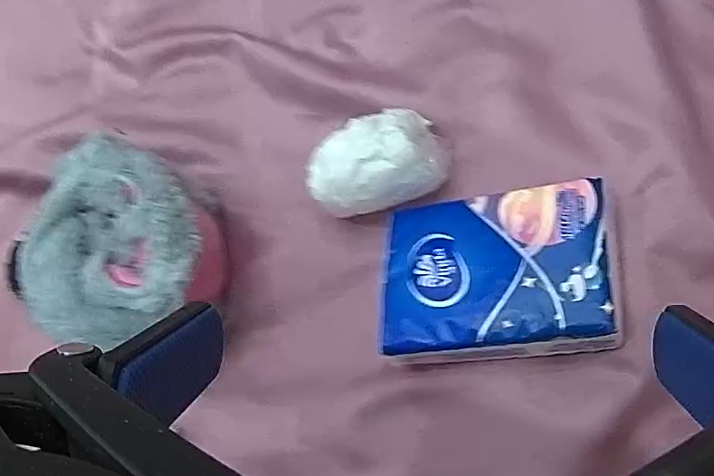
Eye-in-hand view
Question: Which has fewer pixel columns between it and the image's left edge: the grey plush at pixel (x=119, y=233) or the white wad at pixel (x=376, y=162)?
Answer: the grey plush

Question: If you spun the picture half a turn, which of the tissue pack at pixel (x=503, y=264) or the white wad at pixel (x=376, y=162) would sit lower in the frame?
Answer: the white wad

Question: Suppose the tissue pack at pixel (x=503, y=264) is pushed on its left side, camera view. Does it slide toward the grey plush at pixel (x=119, y=233)?
Answer: no

Question: If sunlight bounced off a mirror at the tissue pack at pixel (x=503, y=264) and landed on the white wad at pixel (x=376, y=162), which way in the frame would the reflected light travel, right or left?
Answer: left

